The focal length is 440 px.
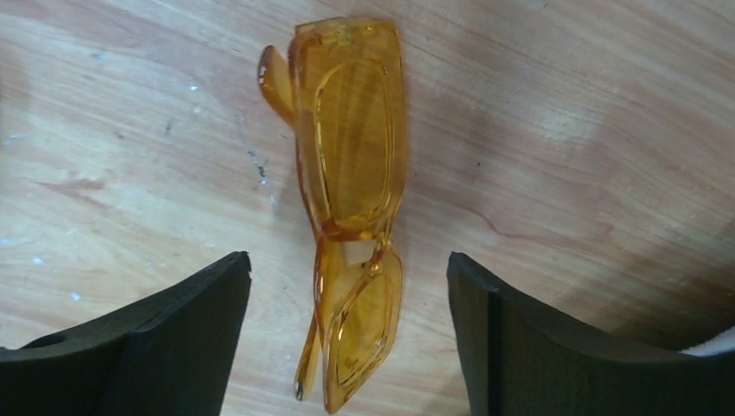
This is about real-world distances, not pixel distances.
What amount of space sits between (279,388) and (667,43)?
21.5cm

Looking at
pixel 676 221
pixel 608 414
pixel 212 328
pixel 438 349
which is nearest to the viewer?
pixel 608 414

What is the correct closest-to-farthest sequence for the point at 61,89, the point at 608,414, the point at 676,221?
the point at 608,414, the point at 61,89, the point at 676,221

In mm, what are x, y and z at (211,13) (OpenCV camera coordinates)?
(-47, -59, 130)

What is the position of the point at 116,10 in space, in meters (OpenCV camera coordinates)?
(-0.076, -0.060, 0.130)

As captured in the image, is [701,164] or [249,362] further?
[249,362]

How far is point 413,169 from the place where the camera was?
0.514 ft

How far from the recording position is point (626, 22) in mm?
132

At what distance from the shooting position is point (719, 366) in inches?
1.58

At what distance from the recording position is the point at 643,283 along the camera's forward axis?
184 mm

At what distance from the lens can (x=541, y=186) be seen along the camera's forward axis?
160 mm

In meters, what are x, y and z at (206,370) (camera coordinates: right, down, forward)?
(-0.040, 0.041, 0.108)

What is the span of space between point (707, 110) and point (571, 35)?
0.057 meters

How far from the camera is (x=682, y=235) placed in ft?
0.561

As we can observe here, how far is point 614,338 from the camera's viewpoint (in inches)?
3.08

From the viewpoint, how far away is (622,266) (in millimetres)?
179

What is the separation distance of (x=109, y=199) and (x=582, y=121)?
0.173 m

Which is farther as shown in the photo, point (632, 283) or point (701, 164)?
point (632, 283)

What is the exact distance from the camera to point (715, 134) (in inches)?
5.90

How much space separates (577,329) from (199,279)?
0.090 m

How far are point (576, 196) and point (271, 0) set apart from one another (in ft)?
0.413

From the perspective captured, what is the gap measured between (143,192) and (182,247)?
0.027 m
